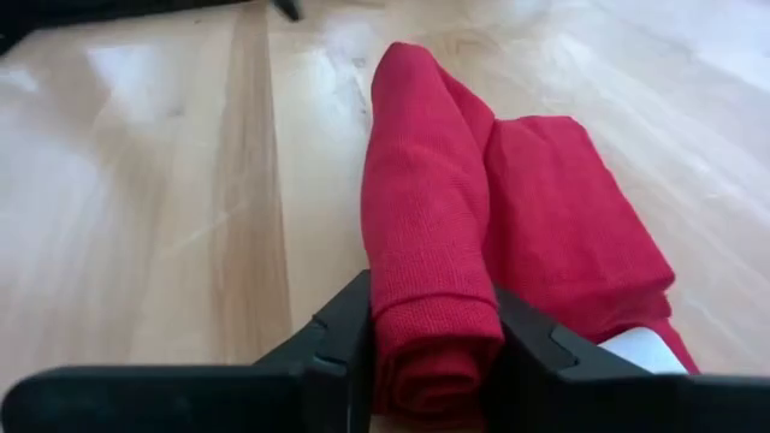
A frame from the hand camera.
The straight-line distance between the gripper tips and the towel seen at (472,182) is 0.03 m.
